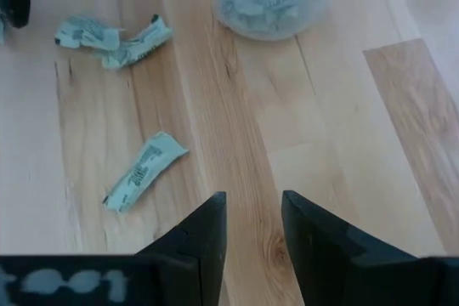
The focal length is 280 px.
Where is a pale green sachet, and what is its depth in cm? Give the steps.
Pixel: (161, 151)
Opposite edges: (106, 206), (174, 139)
Size in pixels = sqrt((174 - 106)^2 + (206 - 139)^2) = 95 px
True size: about 5.8 cm
Depth = focal length * true size / size in pixels = 280 * 5.8 / 95 = 17.1 cm
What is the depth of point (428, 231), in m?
0.165
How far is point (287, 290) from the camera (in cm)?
15.8
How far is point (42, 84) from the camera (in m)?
0.195
